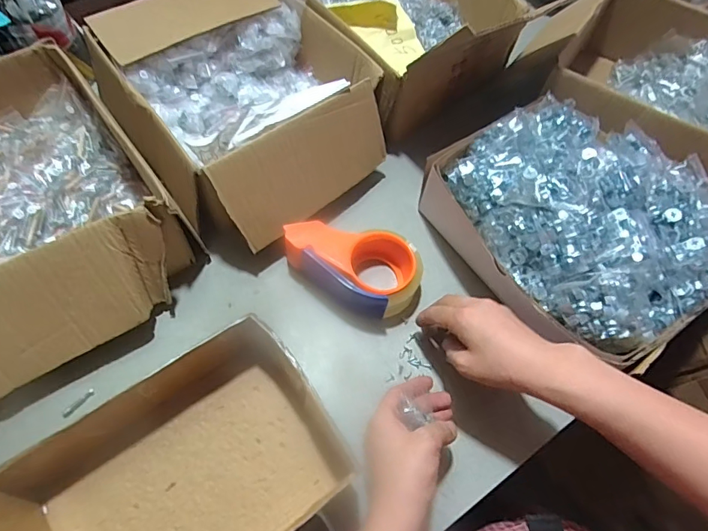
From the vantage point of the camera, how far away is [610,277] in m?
0.413

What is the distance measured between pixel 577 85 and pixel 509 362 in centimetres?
39.7

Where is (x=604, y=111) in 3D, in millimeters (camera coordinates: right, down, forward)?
(320, -197, 567)

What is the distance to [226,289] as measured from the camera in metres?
0.541

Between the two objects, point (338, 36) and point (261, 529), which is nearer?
point (261, 529)

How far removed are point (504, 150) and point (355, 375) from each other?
30.6 centimetres

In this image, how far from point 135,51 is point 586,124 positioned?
1.868 ft

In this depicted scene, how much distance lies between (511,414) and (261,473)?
274 millimetres

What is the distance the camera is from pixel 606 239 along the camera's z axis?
0.439m

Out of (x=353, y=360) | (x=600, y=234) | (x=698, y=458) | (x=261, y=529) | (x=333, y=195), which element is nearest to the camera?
(x=698, y=458)

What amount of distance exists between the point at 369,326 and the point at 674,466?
0.992ft

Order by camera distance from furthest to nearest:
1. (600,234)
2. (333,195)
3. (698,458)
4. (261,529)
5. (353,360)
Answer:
(333,195)
(353,360)
(600,234)
(261,529)
(698,458)

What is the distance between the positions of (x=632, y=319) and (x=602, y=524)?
3.008 ft

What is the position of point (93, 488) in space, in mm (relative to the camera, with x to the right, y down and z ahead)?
(-238, 204, 405)

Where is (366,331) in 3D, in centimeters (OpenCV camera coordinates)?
(1.5, 7.8, 52.1)

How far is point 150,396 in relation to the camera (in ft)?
1.326

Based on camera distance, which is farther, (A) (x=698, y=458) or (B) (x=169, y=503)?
(B) (x=169, y=503)

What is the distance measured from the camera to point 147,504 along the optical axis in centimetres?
39.7

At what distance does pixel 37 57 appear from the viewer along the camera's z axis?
556 mm

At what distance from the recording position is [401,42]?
679 mm

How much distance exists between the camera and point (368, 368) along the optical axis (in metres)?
0.501

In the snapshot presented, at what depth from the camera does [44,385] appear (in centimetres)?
46.5

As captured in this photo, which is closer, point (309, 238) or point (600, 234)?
point (600, 234)
